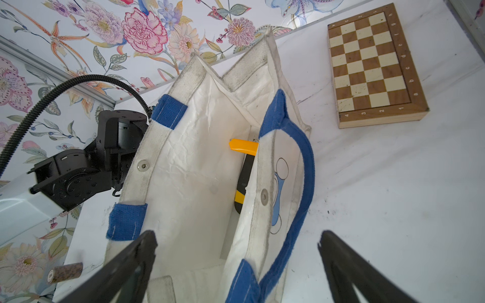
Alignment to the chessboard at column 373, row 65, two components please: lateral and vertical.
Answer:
260mm to the right; 71mm up
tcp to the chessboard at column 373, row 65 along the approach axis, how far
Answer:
Around 295mm
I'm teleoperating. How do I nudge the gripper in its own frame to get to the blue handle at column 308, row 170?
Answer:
111mm to the right; 64mm down; 160mm forward
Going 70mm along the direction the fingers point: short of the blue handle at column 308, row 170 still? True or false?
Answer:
True
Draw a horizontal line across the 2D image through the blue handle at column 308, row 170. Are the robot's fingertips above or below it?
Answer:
Below
